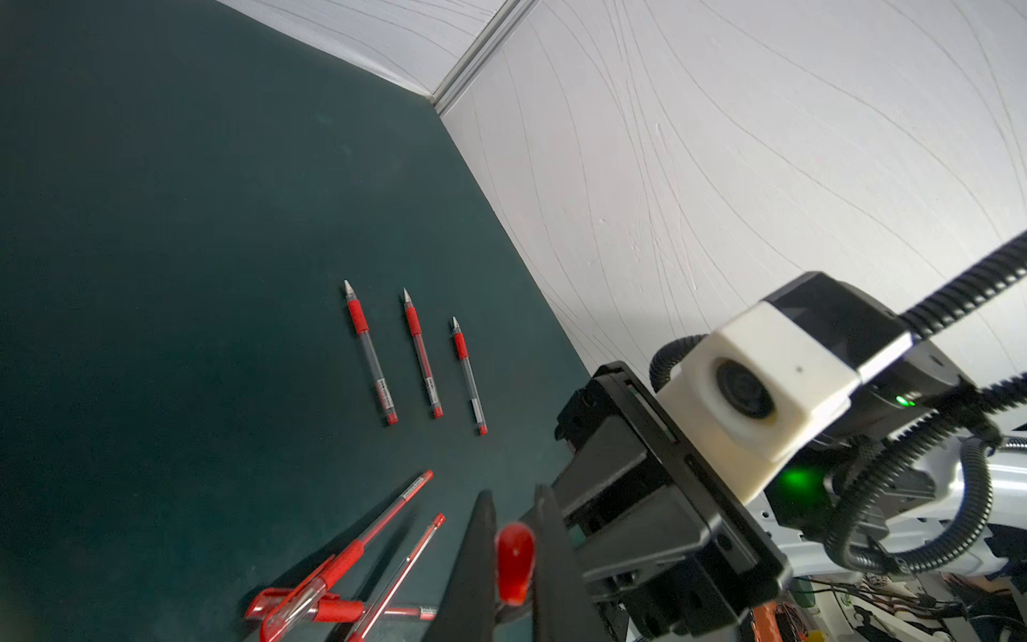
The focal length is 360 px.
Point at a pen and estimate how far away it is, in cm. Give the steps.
Pixel: (351, 297)
Edge pixels: (345, 280), (393, 423)
Apparent size = √((393 − 345)² + (423 − 280)²) = 151 px
Actual size ≈ 13.4 cm
Distance = focal length × actual size ÷ apparent size = 360 × 13.4 ÷ 151 = 31.9 cm
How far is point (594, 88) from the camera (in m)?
0.646
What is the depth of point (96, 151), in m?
0.244
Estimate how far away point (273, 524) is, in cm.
22.2
